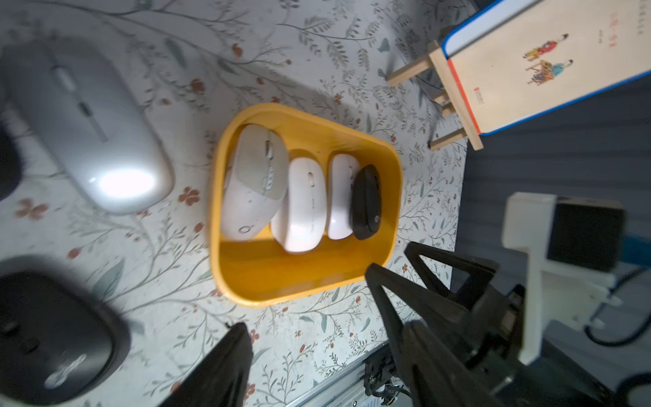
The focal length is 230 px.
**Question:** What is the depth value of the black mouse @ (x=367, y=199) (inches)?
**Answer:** 11.2 in

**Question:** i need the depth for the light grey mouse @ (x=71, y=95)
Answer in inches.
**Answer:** 5.6 in

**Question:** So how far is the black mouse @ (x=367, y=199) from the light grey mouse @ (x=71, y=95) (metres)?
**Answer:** 0.261 m

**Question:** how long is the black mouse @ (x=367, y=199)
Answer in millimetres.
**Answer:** 88 mm

